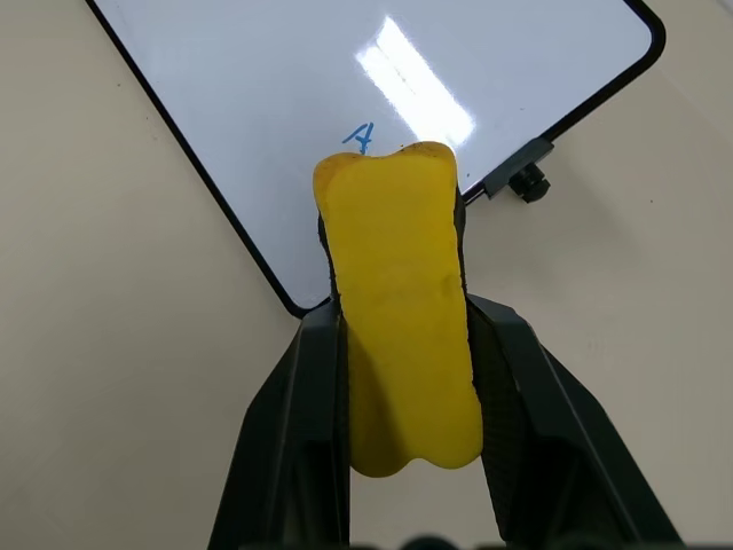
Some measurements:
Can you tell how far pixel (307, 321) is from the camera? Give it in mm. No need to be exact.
Approximately 85 mm
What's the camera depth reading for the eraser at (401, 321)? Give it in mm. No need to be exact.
Approximately 83 mm
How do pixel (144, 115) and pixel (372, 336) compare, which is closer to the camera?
Pixel (372, 336)
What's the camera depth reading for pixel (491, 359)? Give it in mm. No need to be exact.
Approximately 77 mm
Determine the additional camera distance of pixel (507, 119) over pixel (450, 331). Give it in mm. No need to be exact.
Approximately 115 mm
